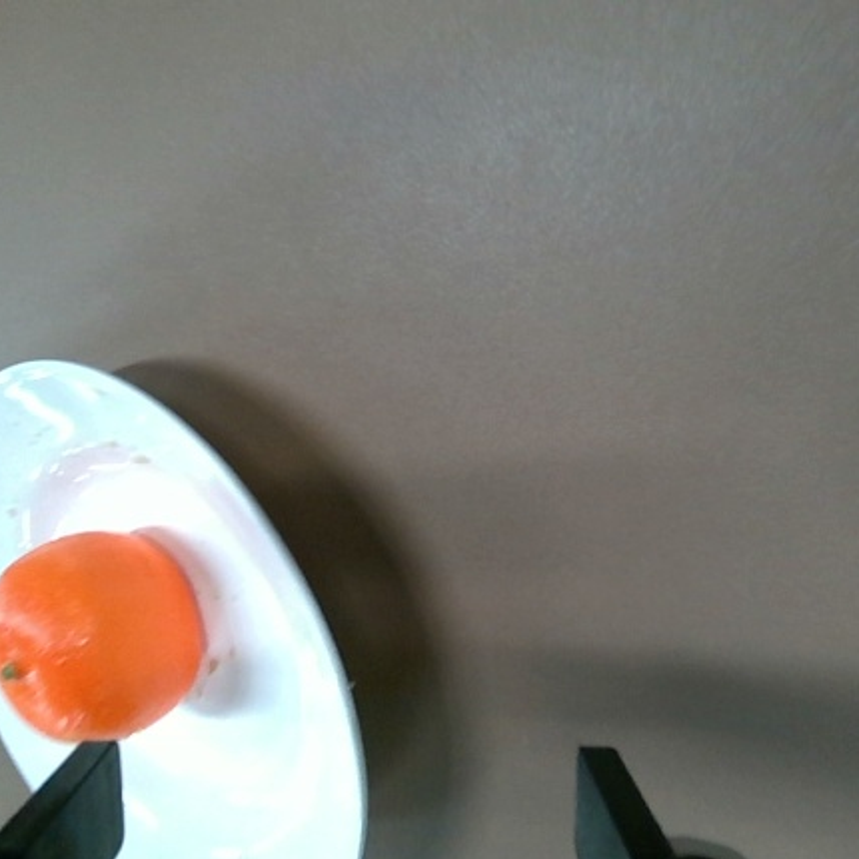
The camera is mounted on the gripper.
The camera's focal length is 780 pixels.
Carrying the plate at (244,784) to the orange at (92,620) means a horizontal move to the left in the frame.
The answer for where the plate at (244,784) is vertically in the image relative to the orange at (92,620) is down.
